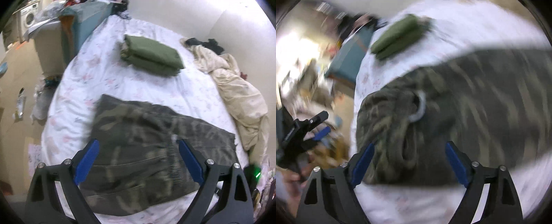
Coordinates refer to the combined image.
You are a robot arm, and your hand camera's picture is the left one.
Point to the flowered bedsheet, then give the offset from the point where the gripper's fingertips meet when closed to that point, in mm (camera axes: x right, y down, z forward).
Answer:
[106, 74], offset (-113, -166, 222)

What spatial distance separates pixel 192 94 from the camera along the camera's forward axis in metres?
0.48

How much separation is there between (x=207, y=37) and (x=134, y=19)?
1.21 m

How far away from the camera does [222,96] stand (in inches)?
24.01

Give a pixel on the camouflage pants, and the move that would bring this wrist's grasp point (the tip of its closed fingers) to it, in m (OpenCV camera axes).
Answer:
(146, 146), offset (0.019, 0.051, 0.114)

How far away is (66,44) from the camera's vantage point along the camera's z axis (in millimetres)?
263

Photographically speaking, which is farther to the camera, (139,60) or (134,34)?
(134,34)

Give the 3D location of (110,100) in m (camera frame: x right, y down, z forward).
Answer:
(-0.073, -0.026, 0.268)

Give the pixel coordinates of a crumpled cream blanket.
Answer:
(240, 89)

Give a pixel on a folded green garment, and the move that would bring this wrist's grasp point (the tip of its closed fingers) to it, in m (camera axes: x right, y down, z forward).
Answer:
(151, 55), offset (0.051, -0.250, 0.239)

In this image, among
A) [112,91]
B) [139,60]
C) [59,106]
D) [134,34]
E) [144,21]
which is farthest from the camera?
[144,21]

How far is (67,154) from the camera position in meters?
0.19

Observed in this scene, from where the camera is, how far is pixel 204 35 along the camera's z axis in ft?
3.75

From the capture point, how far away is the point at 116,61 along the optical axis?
1.286ft

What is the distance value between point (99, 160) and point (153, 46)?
458mm

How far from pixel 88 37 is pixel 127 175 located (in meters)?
0.57

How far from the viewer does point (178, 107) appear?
40.8 centimetres

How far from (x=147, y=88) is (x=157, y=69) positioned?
10.1 centimetres

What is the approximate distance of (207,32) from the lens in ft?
3.53

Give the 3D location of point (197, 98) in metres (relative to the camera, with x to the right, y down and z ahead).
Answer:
(0.306, -0.063, 0.485)

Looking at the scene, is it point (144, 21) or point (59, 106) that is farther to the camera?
point (144, 21)
